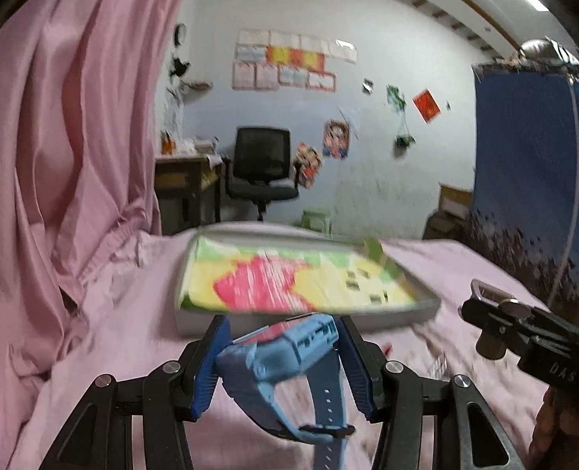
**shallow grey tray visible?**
Yes.

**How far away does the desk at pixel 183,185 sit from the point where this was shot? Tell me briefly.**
Roughly 3.1 feet.

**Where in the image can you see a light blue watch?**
287,349

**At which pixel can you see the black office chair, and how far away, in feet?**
262,165, 6.2 feet

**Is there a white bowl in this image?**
No.

